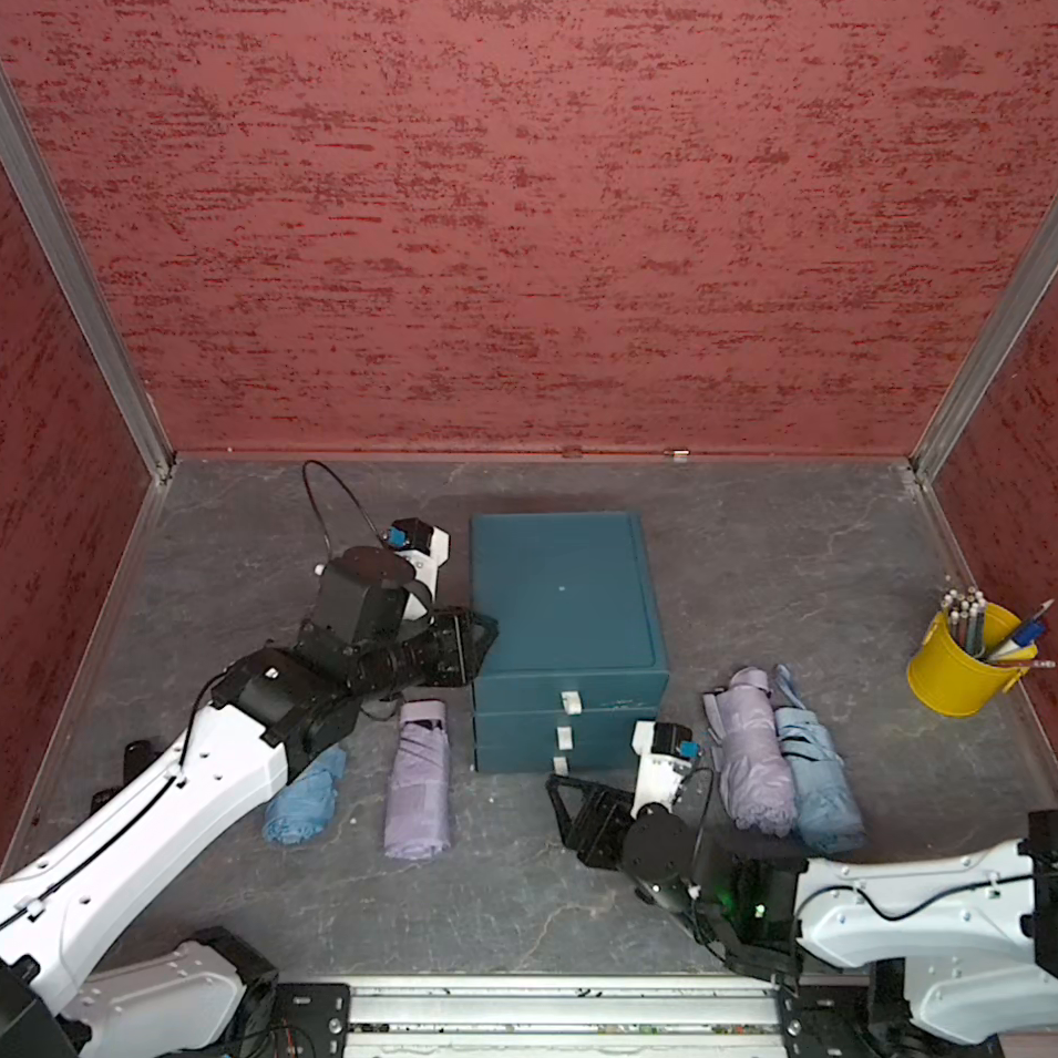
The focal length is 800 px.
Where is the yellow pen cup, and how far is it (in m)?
(947, 679), 0.927 m
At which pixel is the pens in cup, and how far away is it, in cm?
(965, 607), 85.7 cm
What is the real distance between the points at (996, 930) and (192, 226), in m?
1.037
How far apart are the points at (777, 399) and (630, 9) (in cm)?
58.1
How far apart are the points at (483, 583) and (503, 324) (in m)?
0.426
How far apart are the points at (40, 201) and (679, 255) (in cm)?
75.7
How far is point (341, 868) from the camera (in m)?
0.851
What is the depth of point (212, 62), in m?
0.827
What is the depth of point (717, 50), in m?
0.815
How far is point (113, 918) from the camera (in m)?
0.443
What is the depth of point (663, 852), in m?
0.621
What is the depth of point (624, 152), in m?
0.897
